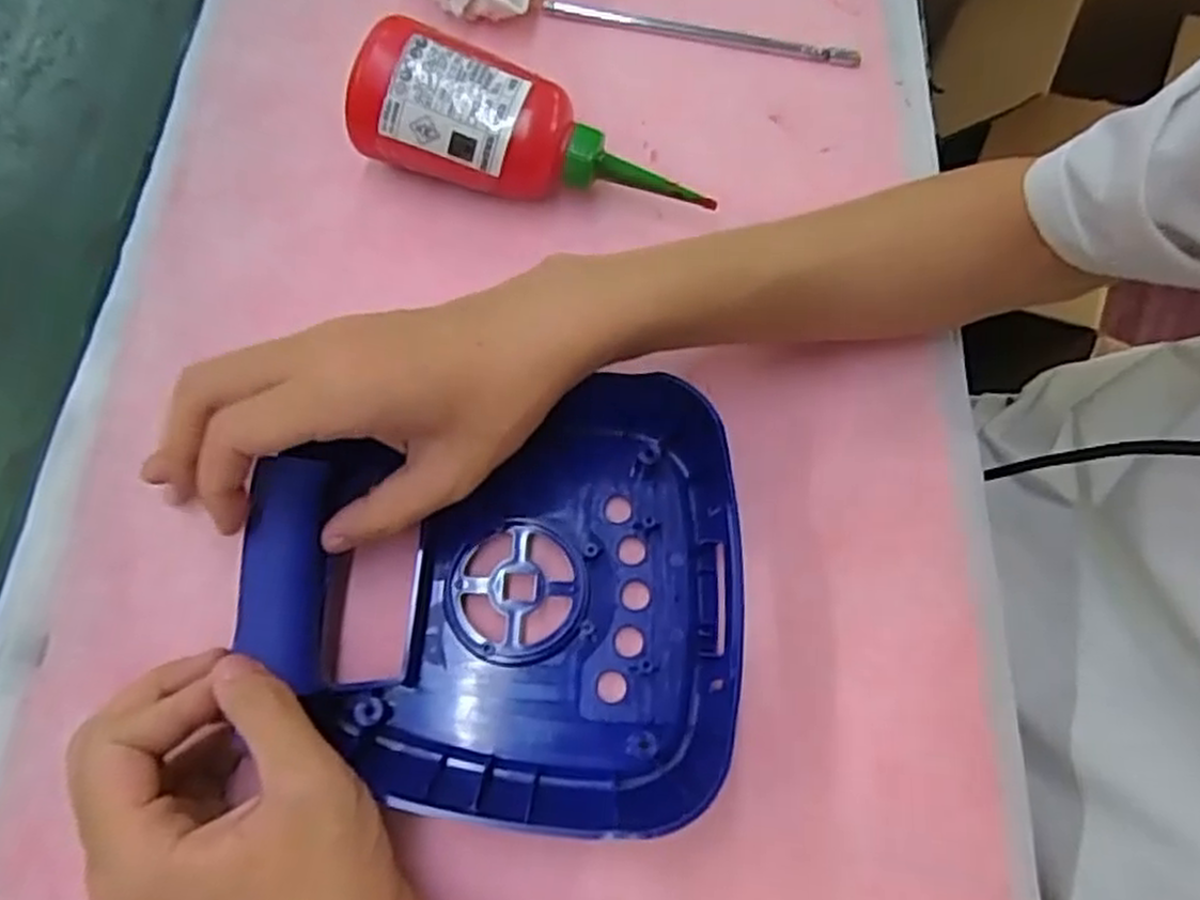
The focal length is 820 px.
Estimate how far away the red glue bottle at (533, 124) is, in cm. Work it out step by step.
Edges: (357, 50), (712, 210)
Real size ≈ 18.4 cm
Size in the image = √((712 − 357)² + (210 − 50)²) = 389 px
Distance = focal length × real size / size in the image = 820 × 18.4 / 389 = 38.8 cm
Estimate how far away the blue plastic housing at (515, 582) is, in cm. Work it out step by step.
Edges: (236, 605), (743, 605)
Real size ≈ 19.7 cm
Size in the image = 743 − 236 = 507 px
Distance = focal length × real size / size in the image = 820 × 19.7 / 507 = 31.9 cm
